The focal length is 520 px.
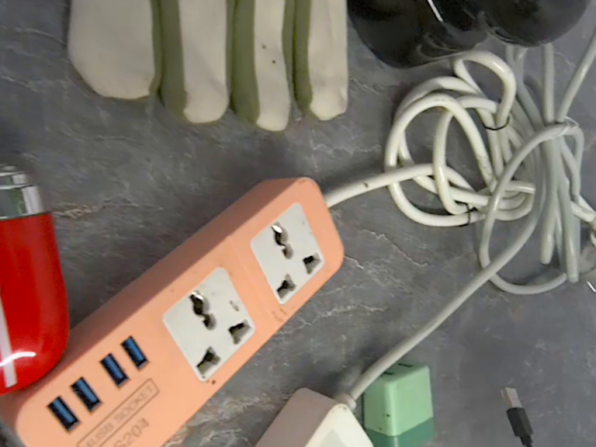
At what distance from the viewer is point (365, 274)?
0.318 metres

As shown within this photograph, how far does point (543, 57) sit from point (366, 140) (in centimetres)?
14.3

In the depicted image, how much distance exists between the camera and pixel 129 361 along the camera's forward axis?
19.2cm

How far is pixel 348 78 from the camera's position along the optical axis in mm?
310

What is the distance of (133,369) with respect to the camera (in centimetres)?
19.3

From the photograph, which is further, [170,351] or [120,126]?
[120,126]

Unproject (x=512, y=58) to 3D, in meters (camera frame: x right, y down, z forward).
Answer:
(0.153, -0.107, 0.388)

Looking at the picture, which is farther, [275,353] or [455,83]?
[455,83]

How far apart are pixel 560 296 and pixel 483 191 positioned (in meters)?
0.174

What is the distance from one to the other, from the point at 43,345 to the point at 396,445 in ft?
0.688

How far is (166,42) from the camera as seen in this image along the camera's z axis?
225mm

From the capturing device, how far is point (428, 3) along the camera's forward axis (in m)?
0.279

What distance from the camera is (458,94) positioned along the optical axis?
0.364 m

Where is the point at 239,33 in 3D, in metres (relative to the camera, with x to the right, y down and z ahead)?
(-0.027, -0.079, 0.249)

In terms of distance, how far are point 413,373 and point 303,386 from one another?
0.073 m

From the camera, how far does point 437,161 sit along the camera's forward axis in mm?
328

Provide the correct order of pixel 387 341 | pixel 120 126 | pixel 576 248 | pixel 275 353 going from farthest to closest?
1. pixel 576 248
2. pixel 387 341
3. pixel 275 353
4. pixel 120 126

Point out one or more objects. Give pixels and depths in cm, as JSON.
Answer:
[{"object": "orange strip", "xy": [175, 337], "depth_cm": 20.4}]
